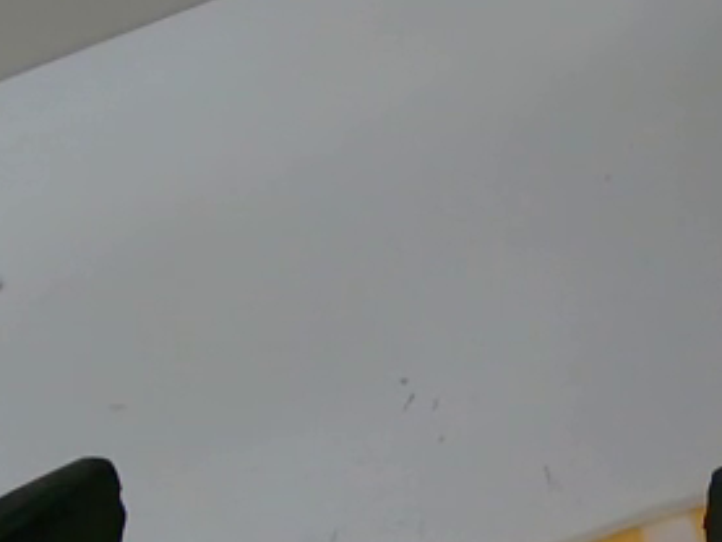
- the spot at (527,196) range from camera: 22.2 inches.
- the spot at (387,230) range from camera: 22.8 inches.
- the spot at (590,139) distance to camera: 22.2 inches.
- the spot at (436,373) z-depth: 21.3 inches.
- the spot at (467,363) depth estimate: 21.2 inches.
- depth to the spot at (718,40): 22.3 inches.
